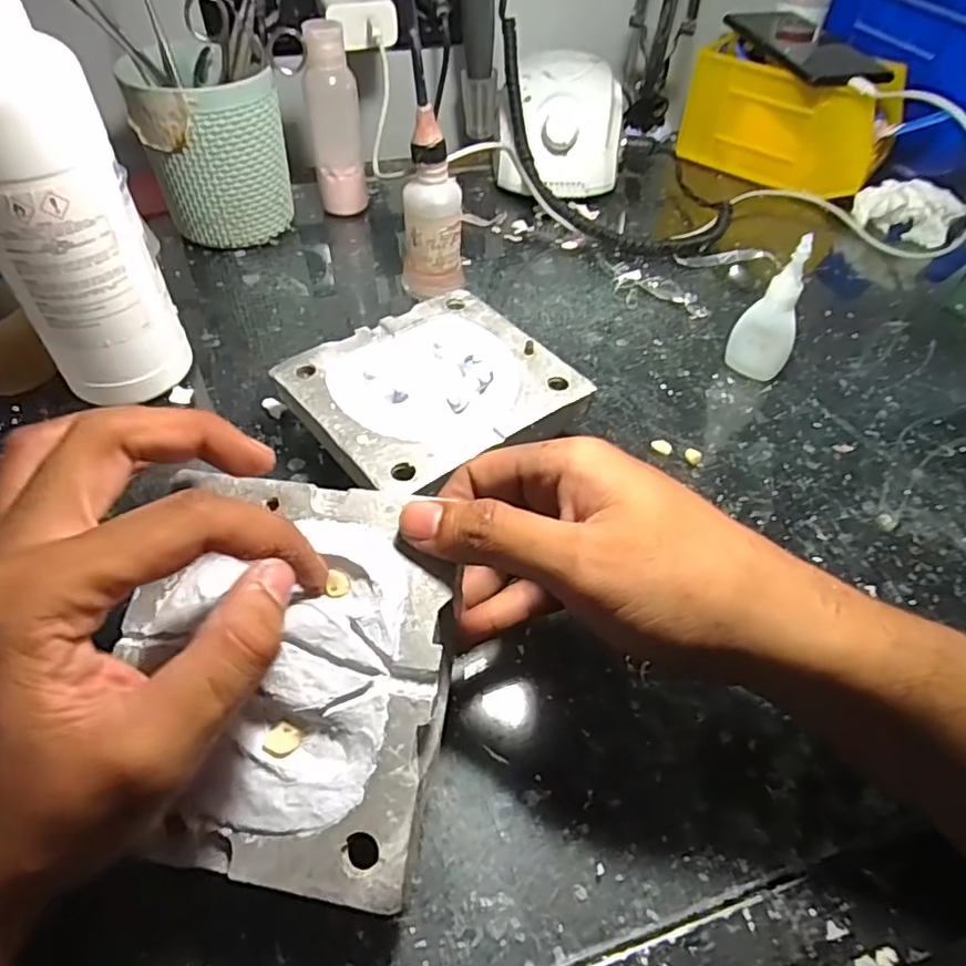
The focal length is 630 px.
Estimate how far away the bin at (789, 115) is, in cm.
56.1
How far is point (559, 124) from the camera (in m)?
0.50
